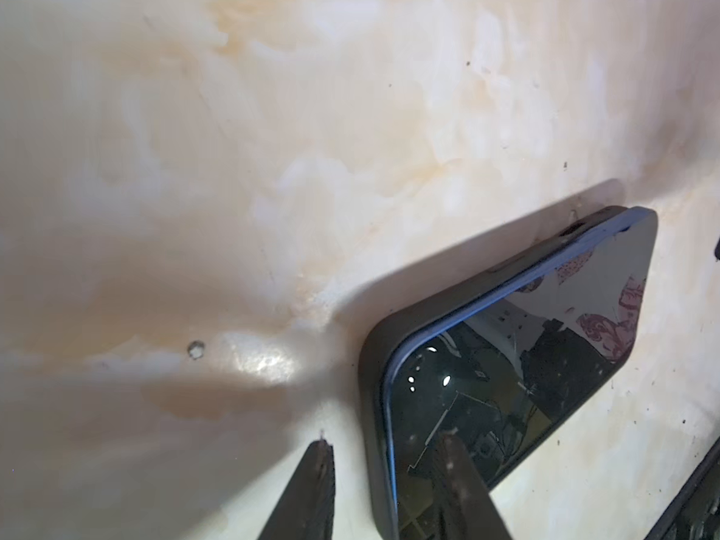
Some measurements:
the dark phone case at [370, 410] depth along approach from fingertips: 0.6 inches
